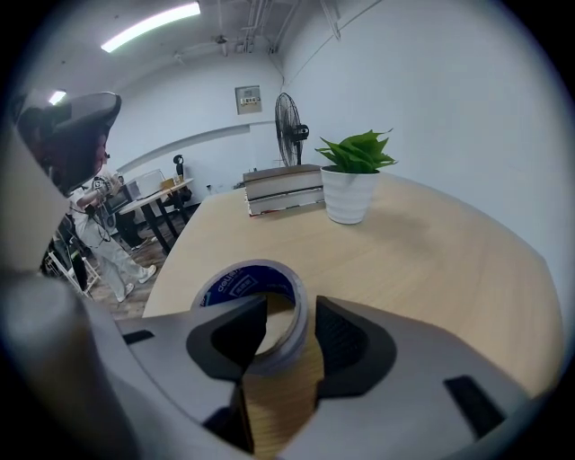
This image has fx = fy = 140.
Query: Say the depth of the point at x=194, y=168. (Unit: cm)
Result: About 231.2 cm.
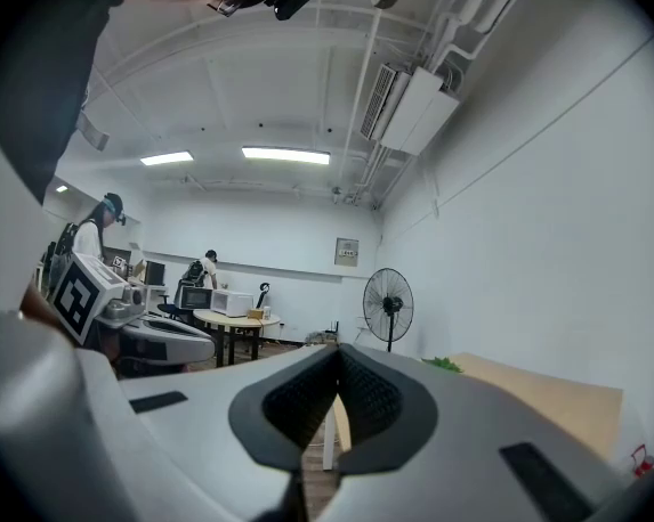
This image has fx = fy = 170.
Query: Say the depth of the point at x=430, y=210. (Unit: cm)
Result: About 179.4 cm.
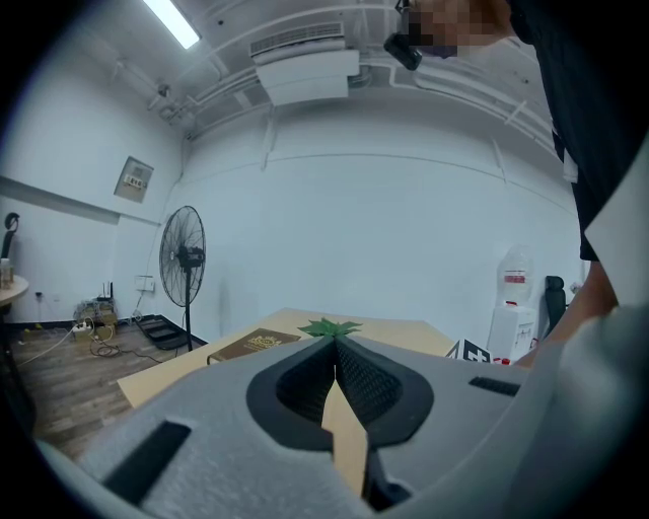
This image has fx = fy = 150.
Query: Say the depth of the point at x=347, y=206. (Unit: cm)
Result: About 121.5 cm.
